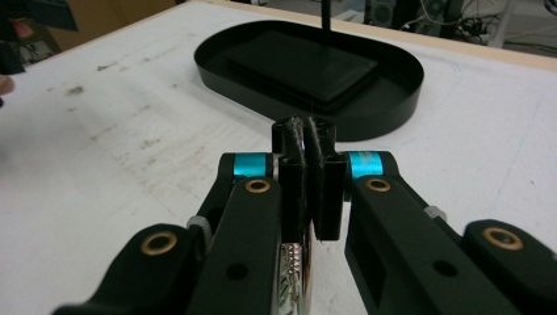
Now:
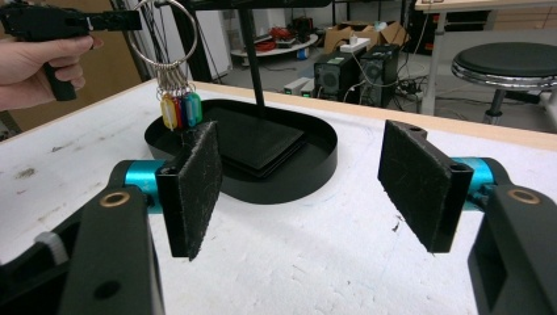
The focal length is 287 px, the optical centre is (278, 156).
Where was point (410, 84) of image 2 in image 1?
[475, 24]
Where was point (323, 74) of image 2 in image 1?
[376, 6]
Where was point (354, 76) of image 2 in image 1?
[409, 11]
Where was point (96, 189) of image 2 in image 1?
[146, 112]
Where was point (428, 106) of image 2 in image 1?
hidden
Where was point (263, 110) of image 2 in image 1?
[328, 36]
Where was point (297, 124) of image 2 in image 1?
[369, 53]
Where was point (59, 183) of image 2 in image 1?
[108, 103]
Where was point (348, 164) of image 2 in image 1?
[431, 105]
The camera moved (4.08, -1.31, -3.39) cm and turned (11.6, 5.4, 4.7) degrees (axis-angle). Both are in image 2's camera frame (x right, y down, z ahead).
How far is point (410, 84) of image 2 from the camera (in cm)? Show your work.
Same point in image 1: (475, 24)
Lens distortion: small
Without the rotation = (475, 24) rotated by (-11.6, -5.4, -4.7) degrees = (418, 82)
Parallax in x = 418 - 410 = 8 px, too small to triangulate
Depth by eye ≈ 189.5 cm
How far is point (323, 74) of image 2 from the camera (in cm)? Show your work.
Same point in image 1: (376, 6)
Lens distortion: small
Without the rotation = (376, 6) rotated by (-11.6, -5.4, -4.7) degrees = (331, 71)
Parallax in x = 331 - 323 = 8 px, too small to triangulate
Depth by eye ≈ 162.3 cm
